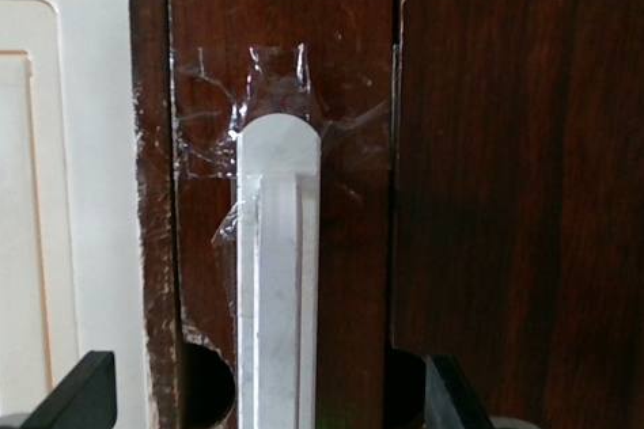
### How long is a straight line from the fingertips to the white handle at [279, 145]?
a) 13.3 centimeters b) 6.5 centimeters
b

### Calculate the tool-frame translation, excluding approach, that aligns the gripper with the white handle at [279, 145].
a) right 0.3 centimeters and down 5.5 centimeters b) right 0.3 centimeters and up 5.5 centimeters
b

